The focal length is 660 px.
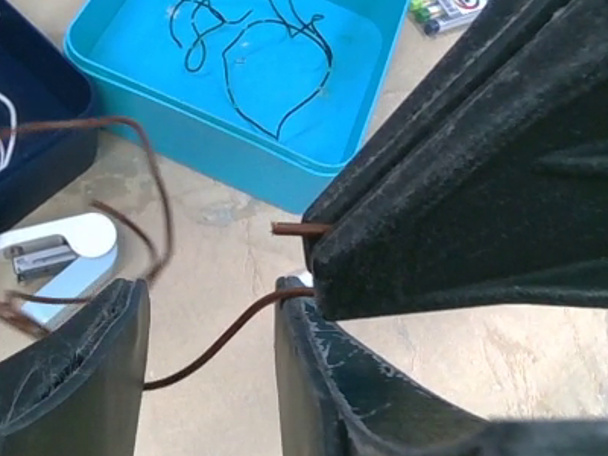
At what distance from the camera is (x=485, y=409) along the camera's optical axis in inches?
15.86

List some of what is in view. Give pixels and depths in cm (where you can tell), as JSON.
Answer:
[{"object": "stapler", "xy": [61, 250], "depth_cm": 34.2}, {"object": "brown cable", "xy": [243, 318]}]

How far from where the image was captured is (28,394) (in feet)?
0.257

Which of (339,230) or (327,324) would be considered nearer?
(339,230)

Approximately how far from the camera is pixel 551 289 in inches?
3.76

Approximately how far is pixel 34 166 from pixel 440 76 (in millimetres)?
291

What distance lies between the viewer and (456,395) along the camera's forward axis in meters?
0.401

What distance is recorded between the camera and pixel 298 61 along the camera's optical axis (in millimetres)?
467

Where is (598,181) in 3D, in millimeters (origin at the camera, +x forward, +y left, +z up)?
(86, -37, 6)

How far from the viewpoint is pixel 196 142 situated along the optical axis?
1.255ft

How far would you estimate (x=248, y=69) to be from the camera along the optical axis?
0.451m

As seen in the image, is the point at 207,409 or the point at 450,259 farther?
the point at 207,409

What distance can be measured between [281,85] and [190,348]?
195mm

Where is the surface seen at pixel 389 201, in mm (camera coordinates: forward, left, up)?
(86, -11, 4)

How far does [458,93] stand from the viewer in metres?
0.085

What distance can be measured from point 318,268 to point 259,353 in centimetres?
29.2

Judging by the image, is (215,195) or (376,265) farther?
(215,195)
